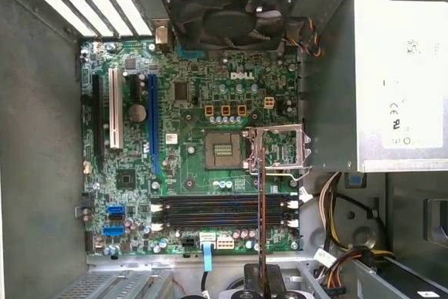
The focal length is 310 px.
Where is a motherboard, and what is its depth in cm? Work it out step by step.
Position in the image: (177, 120)
Edge pixels: (84, 146), (304, 153)
Apparent size = sqrt((304 - 84)^2 + (153 - 146)^2) = 220 px
True size: about 24.6 cm
Distance from the camera = focal length * true size / apparent size = 310 * 24.6 / 220 = 34.7 cm
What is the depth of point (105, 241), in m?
0.346
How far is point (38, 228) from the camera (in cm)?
26.8
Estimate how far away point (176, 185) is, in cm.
34.8
